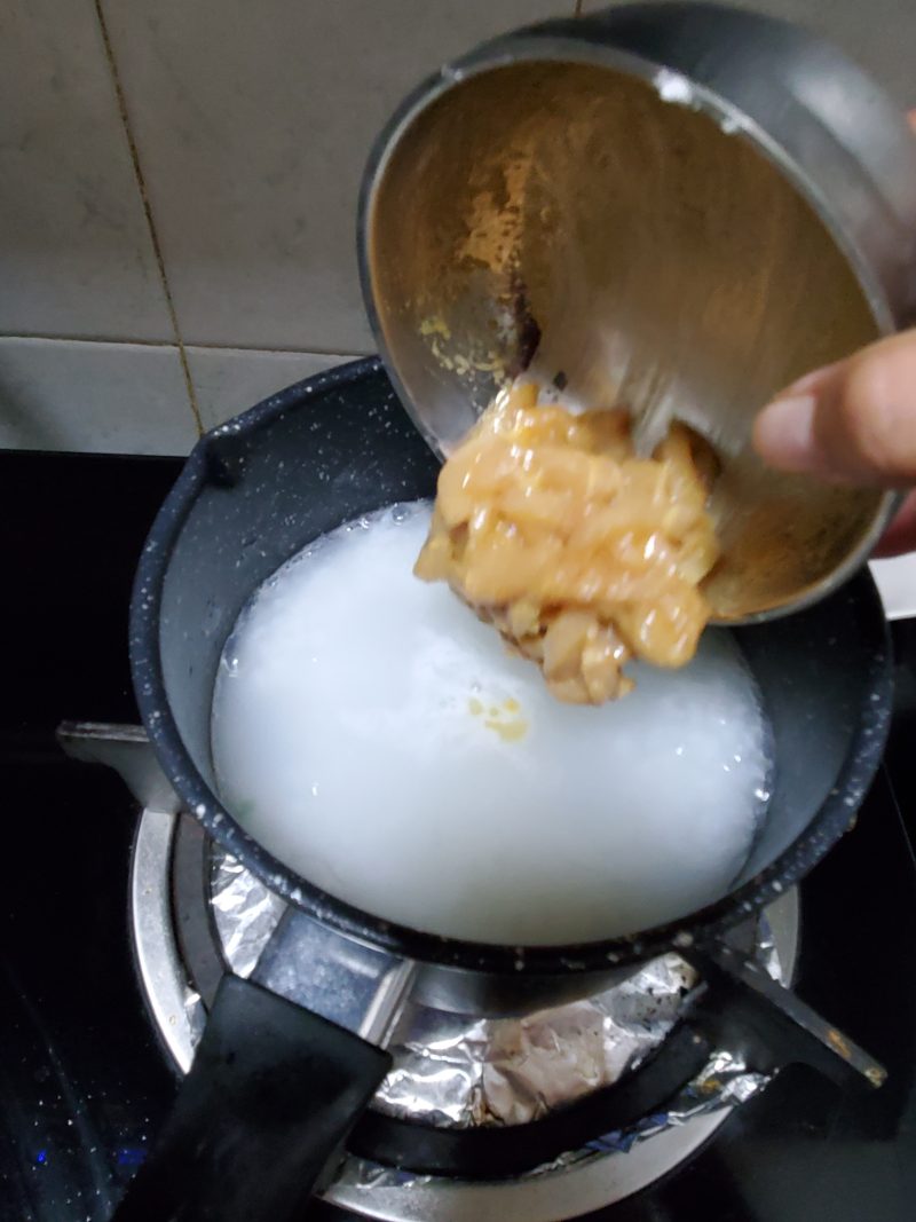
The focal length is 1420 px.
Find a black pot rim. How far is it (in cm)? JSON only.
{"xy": [435, 944], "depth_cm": 30.6}
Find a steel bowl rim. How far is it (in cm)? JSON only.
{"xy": [724, 117], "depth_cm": 26.6}
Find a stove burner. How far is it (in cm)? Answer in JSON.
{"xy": [581, 1181], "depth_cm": 38.6}
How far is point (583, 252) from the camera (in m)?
0.347
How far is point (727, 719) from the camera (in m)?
0.435
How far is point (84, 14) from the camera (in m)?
0.387
